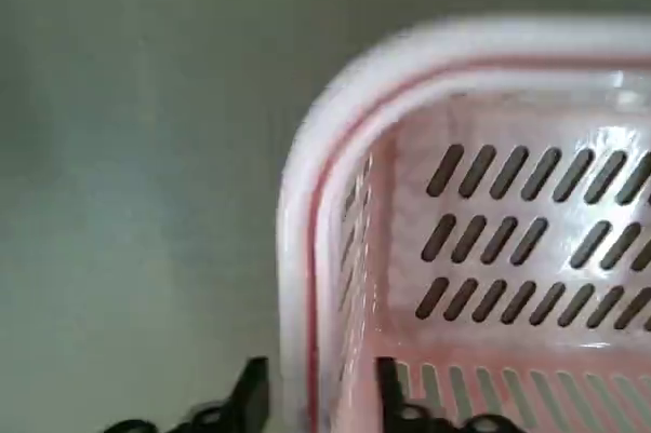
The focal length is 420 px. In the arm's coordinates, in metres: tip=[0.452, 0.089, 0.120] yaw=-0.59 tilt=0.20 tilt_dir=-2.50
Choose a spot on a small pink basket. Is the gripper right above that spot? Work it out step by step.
Small pink basket: at (507, 203)
Going straight down, the gripper lands at: (324, 374)
Offset right in the picture ≈ 0.096 m
Offset up in the picture ≈ 0.039 m
Picture right, in the arm's axes = (cos(yaw), sin(yaw)) = (cos(-0.59), sin(-0.59)) = (0.831, -0.556)
Picture up, in the arm's axes = (-sin(yaw), cos(yaw)) = (0.556, 0.831)
Move = offset right × picture right + offset up × picture up = 0.096 × (0.831, -0.556) + 0.039 × (0.556, 0.831) = (0.101, -0.021) m
Target = tip + move = (0.452, 0.089) + (0.101, -0.021) = (0.553, 0.068) m
Distance to move = √(0.101² + (-0.021)²) = 0.103 m
Lined up (within 0.02 m)? 0.103 ≥ 0.02, so no
